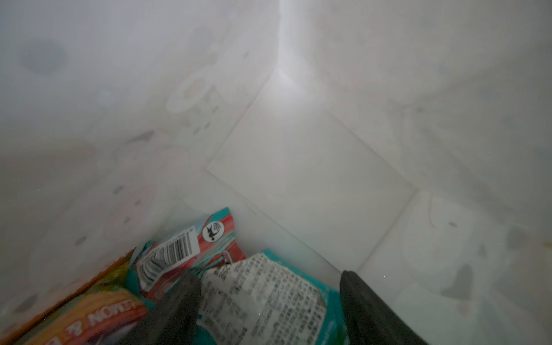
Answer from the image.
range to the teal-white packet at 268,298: 8.8 centimetres
